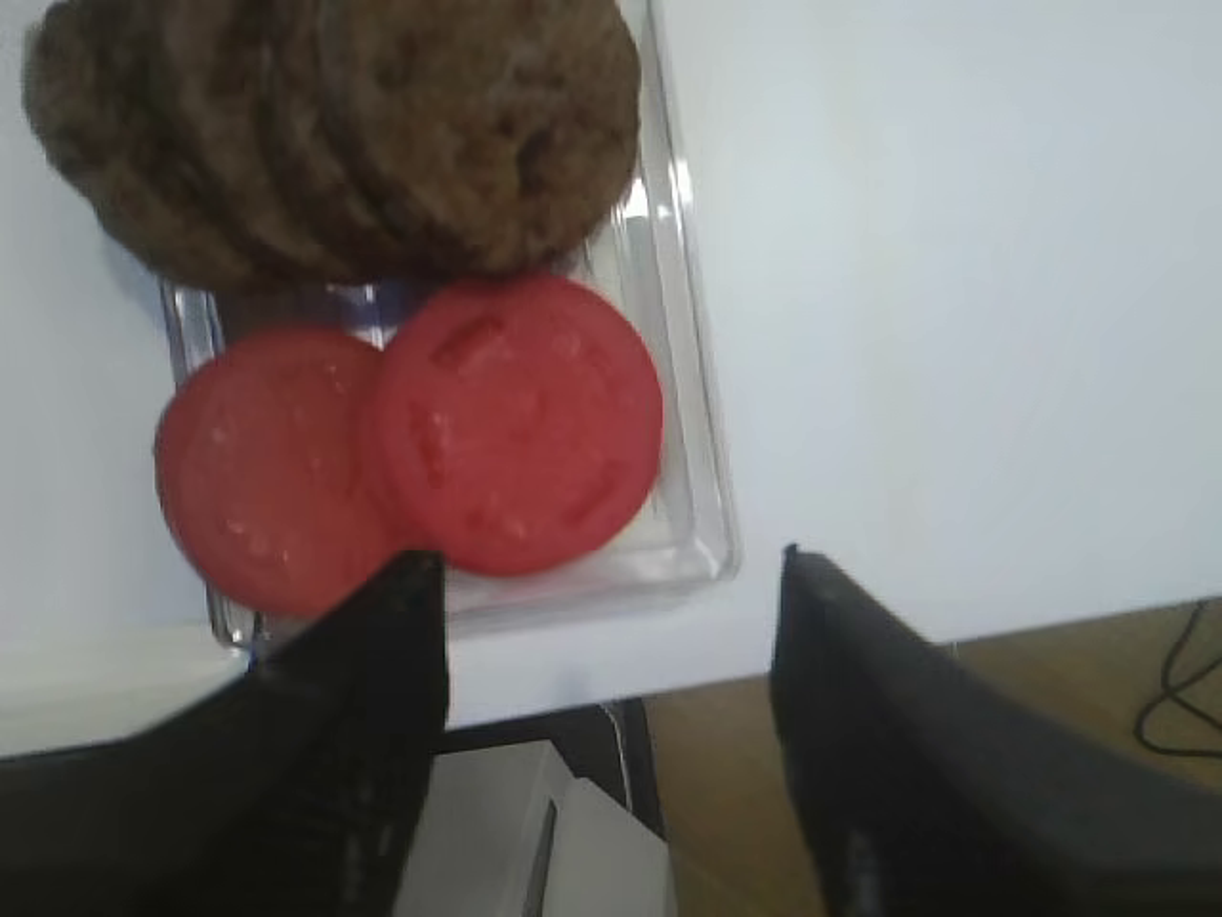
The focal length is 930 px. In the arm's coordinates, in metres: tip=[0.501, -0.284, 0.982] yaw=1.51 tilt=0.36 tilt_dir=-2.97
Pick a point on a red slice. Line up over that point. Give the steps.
Red slice: pixel (520, 396)
Where the gripper would land: (652, 502)
Offset right in the image ≈ -0.036 m
Offset up in the image ≈ 0.030 m
Image right, in the arm's axes = (cos(yaw), sin(yaw)) = (cos(1.51), sin(1.51)) = (0.061, 0.998)
Image up, in the arm's axes = (-sin(yaw), cos(yaw)) = (-0.998, 0.061)
Move = offset right × image right + offset up × image up = -0.036 × (0.061, 0.998) + 0.030 × (-0.998, 0.061) = (-0.032, -0.034) m
New position = tip + move = (0.501, -0.284) + (-0.032, -0.034) = (0.469, -0.318) m
Length of the move = √((-0.032)² + (-0.034)²) = 0.047 m
Already lined up (within 0.02 m)? 0.047 ≥ 0.02, so no
